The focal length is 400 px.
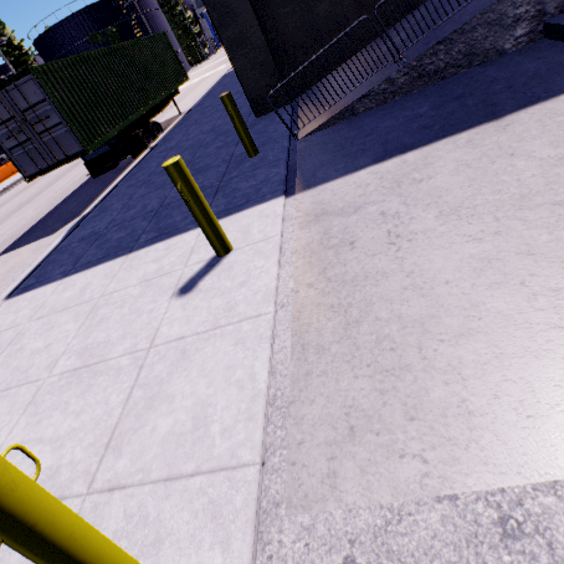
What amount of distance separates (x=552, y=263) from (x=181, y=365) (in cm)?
275

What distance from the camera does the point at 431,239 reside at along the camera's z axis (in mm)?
3290

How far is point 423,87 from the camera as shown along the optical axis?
624 centimetres

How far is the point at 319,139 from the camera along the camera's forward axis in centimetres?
638

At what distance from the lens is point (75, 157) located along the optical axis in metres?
10.4

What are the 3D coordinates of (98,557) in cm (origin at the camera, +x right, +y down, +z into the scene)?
(-84, 124, 194)

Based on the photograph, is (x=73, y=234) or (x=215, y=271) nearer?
(x=215, y=271)

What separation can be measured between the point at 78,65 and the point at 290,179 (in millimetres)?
9500

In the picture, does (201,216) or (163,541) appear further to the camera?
(201,216)

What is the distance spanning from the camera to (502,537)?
174 centimetres

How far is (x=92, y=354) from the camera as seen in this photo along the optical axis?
4.02m

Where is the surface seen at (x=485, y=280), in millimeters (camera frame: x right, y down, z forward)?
(1356, -29, 2742)

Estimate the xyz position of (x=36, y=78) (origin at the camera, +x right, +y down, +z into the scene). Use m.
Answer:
(-6.09, -5.03, 9.08)

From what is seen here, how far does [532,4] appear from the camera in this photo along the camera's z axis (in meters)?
5.50

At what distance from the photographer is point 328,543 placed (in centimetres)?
197

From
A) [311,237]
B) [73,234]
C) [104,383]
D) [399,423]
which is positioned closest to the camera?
[399,423]

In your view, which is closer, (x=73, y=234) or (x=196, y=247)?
(x=196, y=247)

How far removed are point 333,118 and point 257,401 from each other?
17.7 feet

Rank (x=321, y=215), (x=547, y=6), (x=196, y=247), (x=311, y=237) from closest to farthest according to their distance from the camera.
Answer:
(x=311, y=237) < (x=321, y=215) < (x=196, y=247) < (x=547, y=6)

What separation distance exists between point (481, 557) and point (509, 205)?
2.48m

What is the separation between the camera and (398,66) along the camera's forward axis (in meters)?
6.20

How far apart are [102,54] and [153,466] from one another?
13915 mm

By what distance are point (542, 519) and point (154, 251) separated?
4.86m
